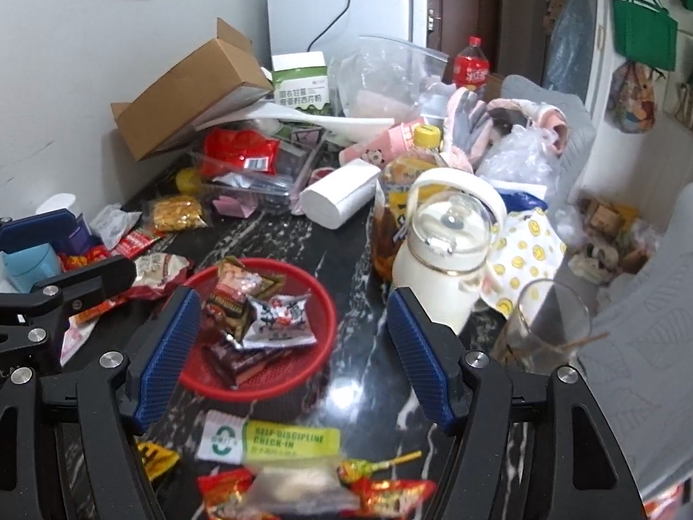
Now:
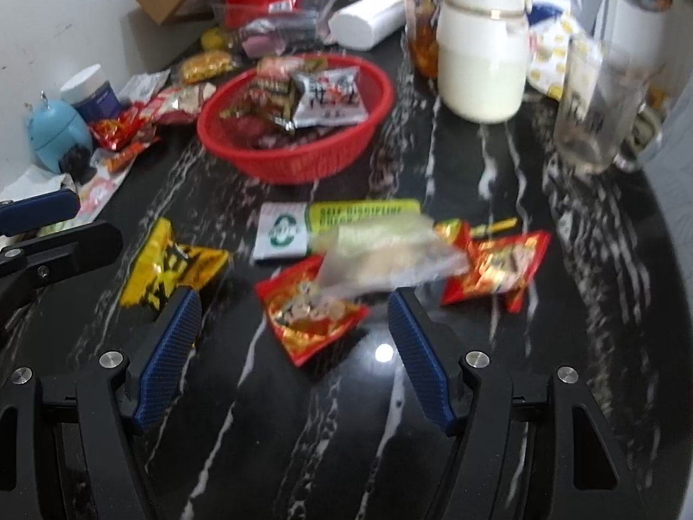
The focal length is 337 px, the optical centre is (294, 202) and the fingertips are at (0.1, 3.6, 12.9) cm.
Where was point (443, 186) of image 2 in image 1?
[367, 412]
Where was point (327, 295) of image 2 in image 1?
[250, 508]
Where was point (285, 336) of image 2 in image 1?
out of view
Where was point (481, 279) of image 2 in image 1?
[370, 512]
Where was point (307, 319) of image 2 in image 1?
[234, 518]
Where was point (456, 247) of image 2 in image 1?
[352, 492]
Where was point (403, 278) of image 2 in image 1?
[307, 507]
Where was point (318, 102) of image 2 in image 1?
[268, 328]
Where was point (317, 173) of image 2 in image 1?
[257, 396]
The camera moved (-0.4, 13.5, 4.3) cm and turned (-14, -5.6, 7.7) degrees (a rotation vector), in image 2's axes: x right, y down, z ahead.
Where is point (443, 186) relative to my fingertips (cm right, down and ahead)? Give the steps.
Match in image 1: (367, 412)
Lens distortion: too large to triangulate
Depth ≈ 26.1 cm
Right of the camera ≈ 12.5 cm
Down from the camera ≈ -1.4 cm
From the fingertips = (right, down, depth) - fingertips = (12.5, -1.4, 26.1) - (0.1, 3.6, 12.9) = (12.4, -5.0, 13.2) cm
Would the fingertips close on that exact spot? no
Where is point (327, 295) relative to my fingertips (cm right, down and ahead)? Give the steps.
Match in image 1: (250, 508)
Lens distortion: too large to triangulate
Depth ≈ 18.9 cm
Right of the camera ≈ 1.9 cm
Down from the camera ≈ 5.4 cm
From the fingertips = (right, down, depth) - fingertips = (1.9, 5.4, 18.9) - (0.1, 3.6, 12.9) = (1.8, 1.8, 6.0) cm
Would the fingertips close on that exact spot? no
